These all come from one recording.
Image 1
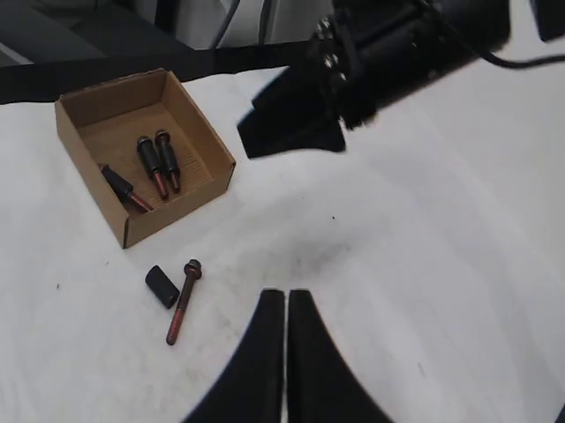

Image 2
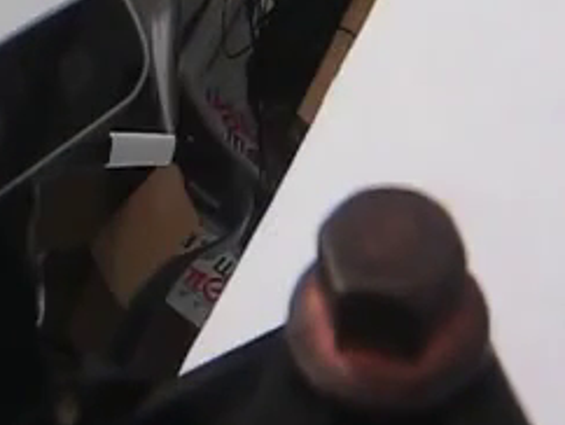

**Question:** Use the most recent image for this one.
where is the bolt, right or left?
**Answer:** Right

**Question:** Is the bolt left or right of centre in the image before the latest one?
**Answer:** Left

